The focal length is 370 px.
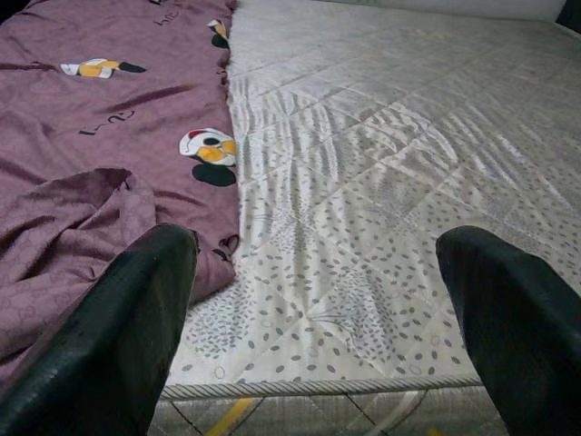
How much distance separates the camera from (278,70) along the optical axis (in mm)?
794

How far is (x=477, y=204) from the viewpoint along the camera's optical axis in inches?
20.45

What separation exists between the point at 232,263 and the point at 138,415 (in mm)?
332

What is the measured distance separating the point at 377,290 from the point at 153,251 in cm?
34.6

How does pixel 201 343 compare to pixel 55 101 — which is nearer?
pixel 201 343

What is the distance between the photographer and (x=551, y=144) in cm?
68.2

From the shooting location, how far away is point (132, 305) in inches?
2.48

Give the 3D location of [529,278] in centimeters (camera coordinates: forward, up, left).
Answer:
(6.9, -1.2, -4.5)

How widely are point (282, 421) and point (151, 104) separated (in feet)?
1.618

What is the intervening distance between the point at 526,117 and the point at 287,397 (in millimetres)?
751

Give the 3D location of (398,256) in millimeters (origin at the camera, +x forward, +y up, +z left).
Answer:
(431, -50, -123)

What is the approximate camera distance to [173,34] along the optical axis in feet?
2.650

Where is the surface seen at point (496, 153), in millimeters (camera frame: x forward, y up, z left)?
(632, 103, -349)

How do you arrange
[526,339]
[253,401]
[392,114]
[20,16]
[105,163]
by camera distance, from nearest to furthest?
[526,339] < [253,401] < [105,163] < [392,114] < [20,16]

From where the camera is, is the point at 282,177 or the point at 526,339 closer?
the point at 526,339

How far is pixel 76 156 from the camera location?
1.517 ft

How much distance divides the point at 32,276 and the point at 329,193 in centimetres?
34.3

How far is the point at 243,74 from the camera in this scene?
0.761m

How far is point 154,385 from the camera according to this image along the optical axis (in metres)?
0.074

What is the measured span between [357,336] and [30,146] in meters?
0.453

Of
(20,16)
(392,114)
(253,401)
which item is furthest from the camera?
(20,16)

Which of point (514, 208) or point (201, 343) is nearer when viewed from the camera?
point (201, 343)

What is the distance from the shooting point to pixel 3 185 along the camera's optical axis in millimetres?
417
